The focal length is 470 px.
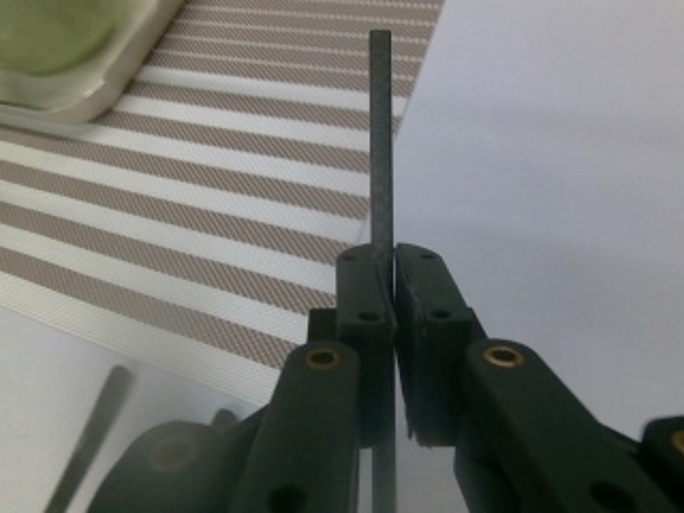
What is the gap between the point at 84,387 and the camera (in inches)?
7.41

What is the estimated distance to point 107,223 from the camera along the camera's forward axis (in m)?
0.22

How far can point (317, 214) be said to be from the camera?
0.20m

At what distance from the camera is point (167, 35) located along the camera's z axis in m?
0.28

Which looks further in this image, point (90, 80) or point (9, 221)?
point (90, 80)

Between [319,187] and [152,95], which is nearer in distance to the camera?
[319,187]

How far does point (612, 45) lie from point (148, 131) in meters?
0.23

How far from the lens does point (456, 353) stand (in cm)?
7.6

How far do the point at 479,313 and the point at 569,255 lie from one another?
0.04 meters

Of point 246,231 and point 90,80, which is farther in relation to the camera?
point 90,80

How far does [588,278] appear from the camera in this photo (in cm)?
16.6

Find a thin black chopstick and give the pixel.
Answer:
(379, 140)

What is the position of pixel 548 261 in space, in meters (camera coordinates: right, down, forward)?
(0.076, 0.002, 0.171)

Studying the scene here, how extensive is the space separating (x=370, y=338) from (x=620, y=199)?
0.15 meters

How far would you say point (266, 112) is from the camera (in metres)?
0.23

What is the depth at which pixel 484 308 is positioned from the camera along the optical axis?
169mm

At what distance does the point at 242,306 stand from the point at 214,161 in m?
0.08

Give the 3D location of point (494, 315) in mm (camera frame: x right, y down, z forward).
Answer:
(55, 21, 167)
